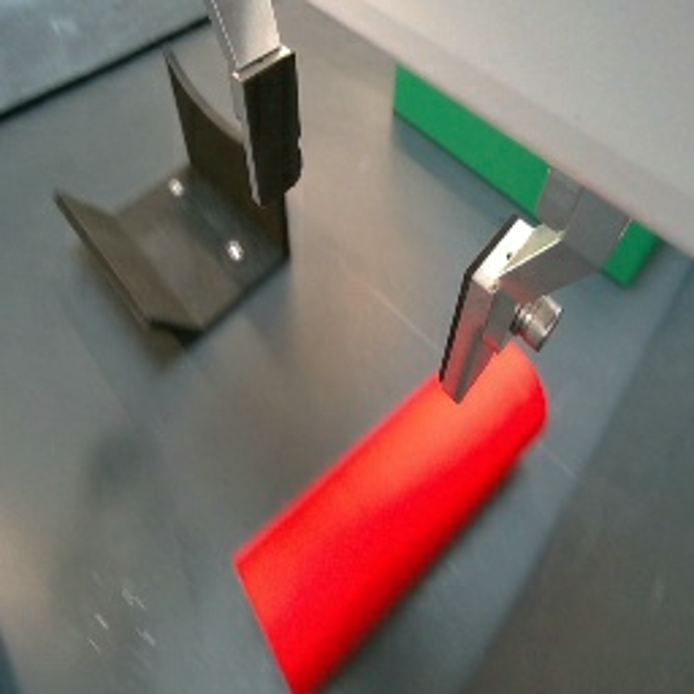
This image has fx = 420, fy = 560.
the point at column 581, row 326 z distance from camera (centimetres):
27.8
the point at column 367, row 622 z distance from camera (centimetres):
16.8
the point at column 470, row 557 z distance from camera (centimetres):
21.0
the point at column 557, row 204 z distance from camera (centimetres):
9.3
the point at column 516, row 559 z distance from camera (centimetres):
20.9
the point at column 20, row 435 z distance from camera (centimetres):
24.1
